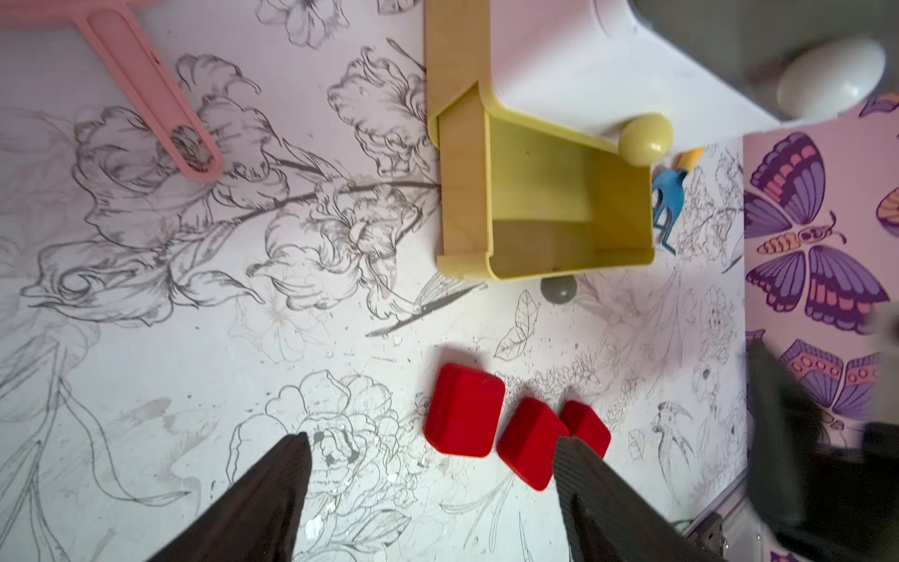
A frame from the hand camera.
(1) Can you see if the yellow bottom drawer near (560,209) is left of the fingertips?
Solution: nope
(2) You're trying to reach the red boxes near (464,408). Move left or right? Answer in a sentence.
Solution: In the photo, the red boxes near (464,408) is found to the right of the gripper.
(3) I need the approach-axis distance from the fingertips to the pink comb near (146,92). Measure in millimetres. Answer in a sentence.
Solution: The gripper's remaining advance to be level with the pink comb near (146,92) is 115 millimetres.
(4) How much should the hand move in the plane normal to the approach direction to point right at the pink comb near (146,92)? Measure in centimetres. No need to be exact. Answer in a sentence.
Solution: The in-plane displacement from the gripper axis to the pink comb near (146,92) amounts to 14 centimetres left and 9 centimetres up.
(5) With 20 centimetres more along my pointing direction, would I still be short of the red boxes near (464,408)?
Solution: nope
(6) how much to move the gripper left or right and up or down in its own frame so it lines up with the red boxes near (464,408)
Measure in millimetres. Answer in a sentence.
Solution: Aligning the claw with the red boxes near (464,408) in the gripper frame takes 21 millimetres right and 96 millimetres down.
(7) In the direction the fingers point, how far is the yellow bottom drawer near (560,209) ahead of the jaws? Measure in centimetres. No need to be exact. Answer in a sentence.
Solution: Along where the gripper points, the separation between its tips and the yellow bottom drawer near (560,209) is 24 centimetres.
